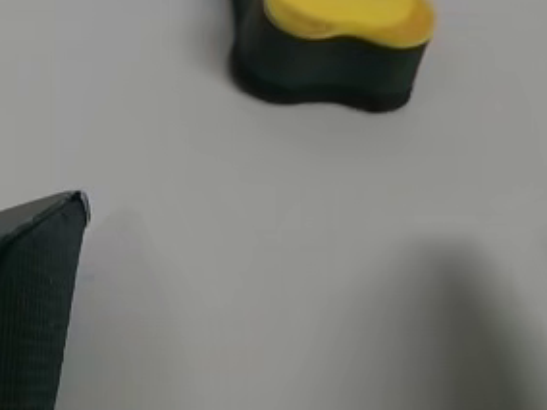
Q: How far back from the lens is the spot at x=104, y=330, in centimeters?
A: Around 10.8 centimeters.
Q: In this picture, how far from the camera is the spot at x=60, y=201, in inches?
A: About 3.5 inches.
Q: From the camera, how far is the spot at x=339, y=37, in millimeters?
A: I'd say 139 millimeters.
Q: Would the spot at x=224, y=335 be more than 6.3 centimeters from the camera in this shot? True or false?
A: true
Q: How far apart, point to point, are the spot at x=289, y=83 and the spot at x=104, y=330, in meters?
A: Roughly 0.064 meters.
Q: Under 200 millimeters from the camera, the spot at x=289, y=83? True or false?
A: true
